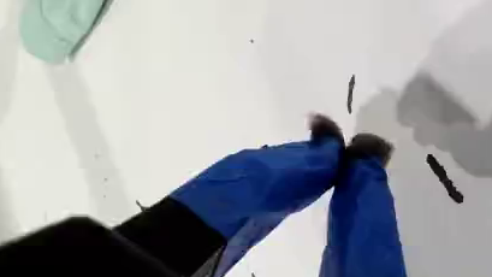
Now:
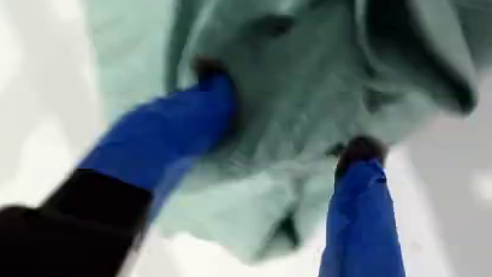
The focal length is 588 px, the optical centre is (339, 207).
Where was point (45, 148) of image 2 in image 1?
[14, 71]
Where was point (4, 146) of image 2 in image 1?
out of view
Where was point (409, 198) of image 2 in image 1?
out of view
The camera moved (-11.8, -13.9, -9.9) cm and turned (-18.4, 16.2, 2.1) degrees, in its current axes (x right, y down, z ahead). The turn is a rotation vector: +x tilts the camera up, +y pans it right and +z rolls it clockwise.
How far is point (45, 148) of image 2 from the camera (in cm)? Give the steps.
Match in image 1: (14, 71)
Lens distortion: small
Without the rotation = (14, 71) rotated by (18.4, -16.2, -2.1) degrees = (-352, -204)
Parallax in x = -352 - 45 = -397 px
Pixels from centre = -352 - 339 = -691 px
Depth = (focal length × move right - pixels from centre × move ahead) / parallax = (588 × (-11.8) - (-691) × (-9.9)) / (-397) = (-6938.4 - 6840.9) / (-397) = -13779.3 / (-397) = 34.7 cm
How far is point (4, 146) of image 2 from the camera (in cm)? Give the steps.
Match in image 1: out of view, so can't triangulate
Depth by eye ≈ 36.6 cm
